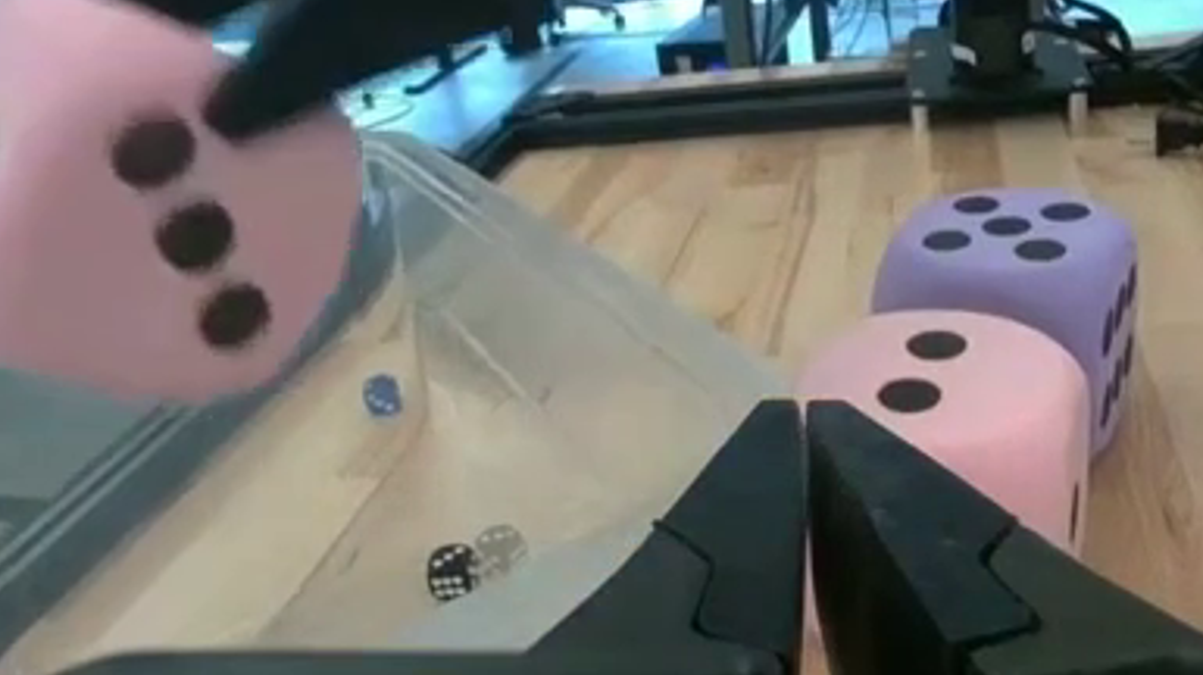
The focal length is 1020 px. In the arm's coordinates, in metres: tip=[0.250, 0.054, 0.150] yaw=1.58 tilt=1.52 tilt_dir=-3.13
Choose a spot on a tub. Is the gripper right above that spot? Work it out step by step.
Tub: pixel (448, 573)
Going straight down, the gripper lands: below the image
Offset right in the image: about -0.128 m
Offset up in the image: about 0.188 m
Image right, in the arm's axes = (cos(yaw), sin(yaw)) = (cos(1.58), sin(1.58)) = (-0.009, 1.000)
Image up, in the arm's axes = (-sin(yaw), cos(yaw)) = (-1.000, -0.009)
Move = offset right * image right + offset up * image up = -0.128 * (-0.009, 1.000) + 0.188 * (-1.000, -0.009) = (-0.187, -0.130) m
Goal = tip + move = (0.250, 0.054) + (-0.187, -0.130) = (0.063, -0.076) m
Length of the move = sqrt((-0.187)^2 + (-0.130)^2) = 0.228 m
Lined up (within 0.02 m)? 0.228 >= 0.02, so no
